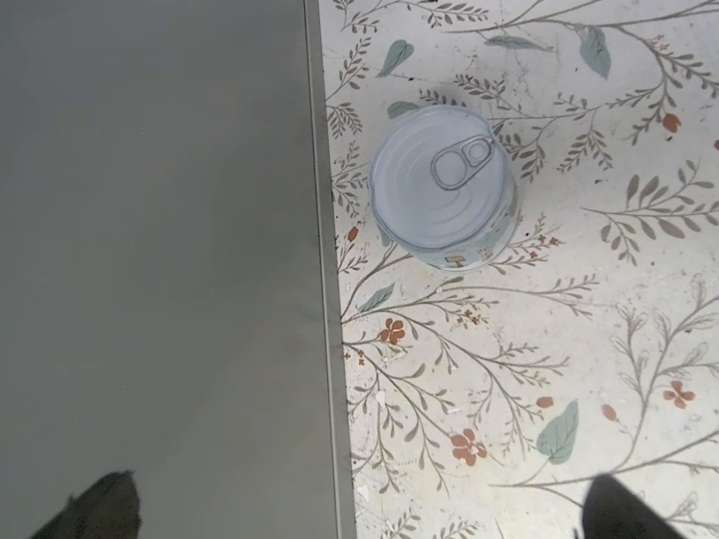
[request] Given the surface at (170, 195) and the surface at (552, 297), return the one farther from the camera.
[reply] surface at (552, 297)
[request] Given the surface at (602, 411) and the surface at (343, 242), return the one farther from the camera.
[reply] surface at (343, 242)
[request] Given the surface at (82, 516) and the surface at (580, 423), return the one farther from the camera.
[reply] surface at (580, 423)
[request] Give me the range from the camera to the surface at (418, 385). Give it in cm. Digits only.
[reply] 28.4
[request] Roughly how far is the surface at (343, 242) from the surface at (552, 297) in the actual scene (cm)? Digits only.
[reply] 13.9
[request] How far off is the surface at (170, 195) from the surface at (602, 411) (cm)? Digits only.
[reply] 23.5
